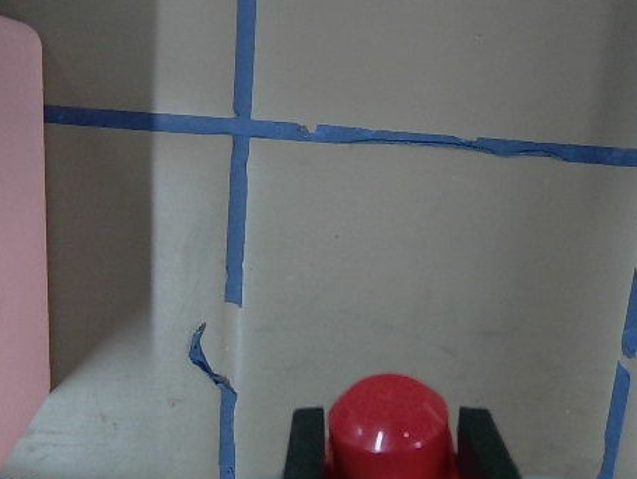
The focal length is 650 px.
Q1. Distance of point (357, 240) relative to point (157, 198) in cm?
A1. 11.6

Q2. How far back from the lens is point (627, 464) in cm?
A2. 40.8

Q3. Find the depth of point (157, 198). Answer in cm.
A3. 37.3

Q4. Point (611, 306) is how far from the camera in cm?
A4. 38.0

Q5. How far is point (447, 399) to point (627, 464) in cm?
A5. 12.4

Q6. i need the depth for point (357, 240)
Answer in cm.
A6. 37.5

Q7. Camera distance of point (0, 331) in cm?
A7. 32.7

Q8. Distance of point (611, 306) relative to point (0, 331) in cm?
A8. 33.3

